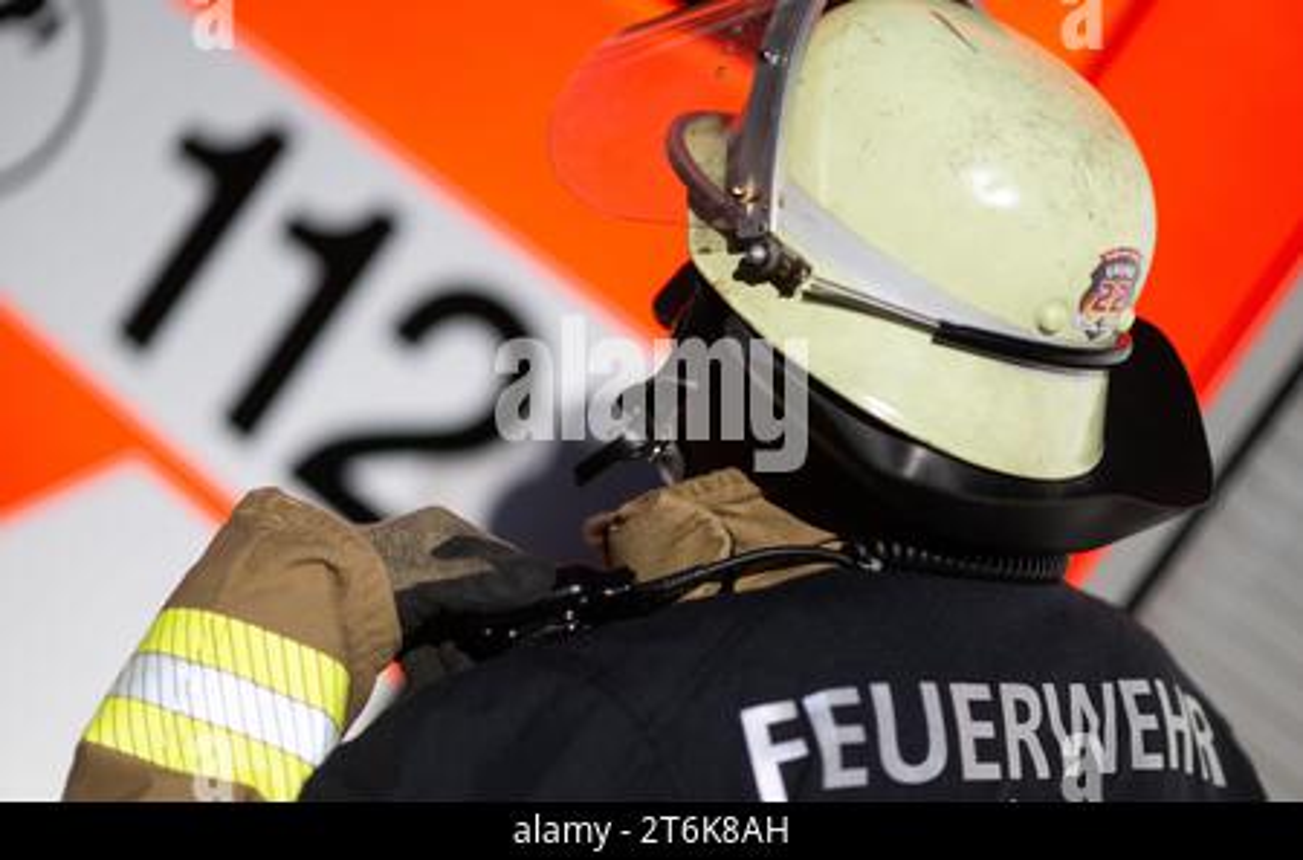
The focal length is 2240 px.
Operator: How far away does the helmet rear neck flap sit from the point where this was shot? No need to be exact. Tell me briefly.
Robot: It's 45in away.
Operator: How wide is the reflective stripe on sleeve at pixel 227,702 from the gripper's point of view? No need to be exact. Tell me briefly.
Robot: Probably around 3in.
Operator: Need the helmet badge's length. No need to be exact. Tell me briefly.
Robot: I'd put the helmet badge at 2in.
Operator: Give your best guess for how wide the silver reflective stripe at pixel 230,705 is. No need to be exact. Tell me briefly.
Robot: 1in wide.
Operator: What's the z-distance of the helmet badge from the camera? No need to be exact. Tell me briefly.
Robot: Close to 46in.
